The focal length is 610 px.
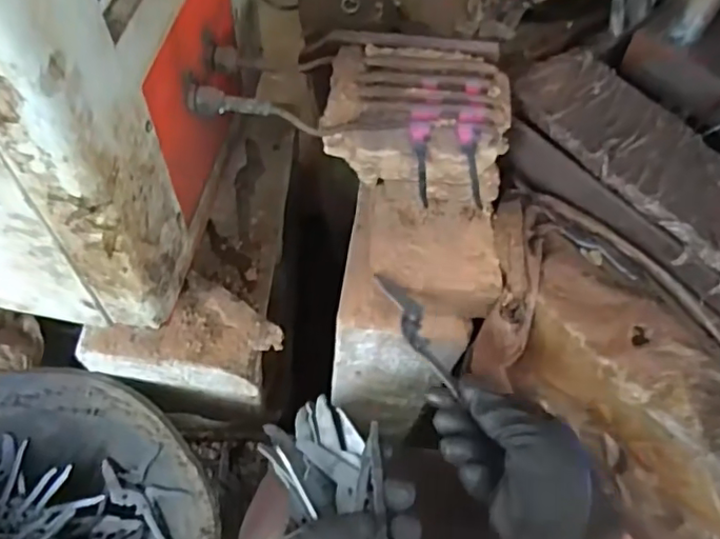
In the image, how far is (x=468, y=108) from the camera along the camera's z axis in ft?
1.802

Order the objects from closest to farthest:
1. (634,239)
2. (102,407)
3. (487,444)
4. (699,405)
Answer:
(487,444)
(699,405)
(634,239)
(102,407)

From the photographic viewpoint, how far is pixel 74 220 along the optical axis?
42.7 centimetres

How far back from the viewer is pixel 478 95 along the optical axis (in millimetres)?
557

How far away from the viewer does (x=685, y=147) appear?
21.93 inches

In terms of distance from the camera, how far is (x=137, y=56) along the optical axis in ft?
1.383

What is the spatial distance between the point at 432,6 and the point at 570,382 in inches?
19.05

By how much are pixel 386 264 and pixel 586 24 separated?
1.375 meters

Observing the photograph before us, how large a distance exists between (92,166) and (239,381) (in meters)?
0.316

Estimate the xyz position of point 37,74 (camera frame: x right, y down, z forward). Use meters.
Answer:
(-0.171, -0.103, 0.321)

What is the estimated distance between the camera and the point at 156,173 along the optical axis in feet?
1.605

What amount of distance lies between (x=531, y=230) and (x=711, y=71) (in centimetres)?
25.3

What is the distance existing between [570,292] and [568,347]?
0.156 ft

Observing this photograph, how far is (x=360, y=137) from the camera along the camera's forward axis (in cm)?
53.1

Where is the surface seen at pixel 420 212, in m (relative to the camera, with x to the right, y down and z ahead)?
(0.055, -0.052, 0.555)

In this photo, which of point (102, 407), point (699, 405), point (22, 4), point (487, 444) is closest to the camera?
point (22, 4)

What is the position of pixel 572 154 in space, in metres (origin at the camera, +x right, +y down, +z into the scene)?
(0.196, -0.107, 0.561)

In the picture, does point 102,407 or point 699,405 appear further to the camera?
point 102,407

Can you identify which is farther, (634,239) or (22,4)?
(634,239)

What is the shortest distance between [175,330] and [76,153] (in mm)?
287

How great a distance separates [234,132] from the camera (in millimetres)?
676

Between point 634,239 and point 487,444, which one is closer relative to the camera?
point 487,444

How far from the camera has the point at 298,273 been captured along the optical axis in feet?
3.027
